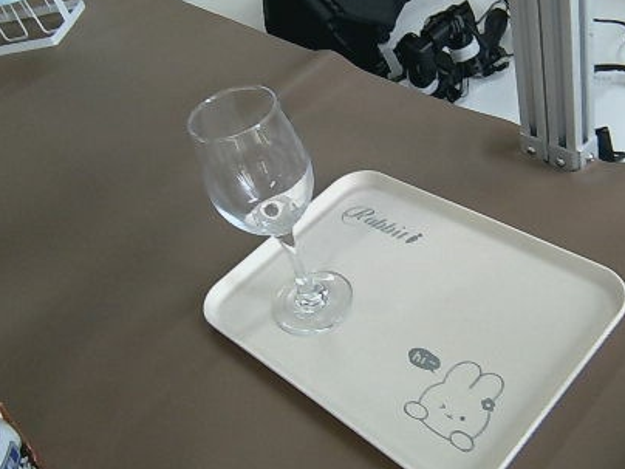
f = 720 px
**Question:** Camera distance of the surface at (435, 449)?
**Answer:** 0.483 m

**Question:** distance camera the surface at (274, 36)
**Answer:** 1.040 m

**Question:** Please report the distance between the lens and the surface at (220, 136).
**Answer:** 0.505 m

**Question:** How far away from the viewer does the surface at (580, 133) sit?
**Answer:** 0.614 m

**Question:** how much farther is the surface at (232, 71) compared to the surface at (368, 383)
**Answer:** 0.416 m

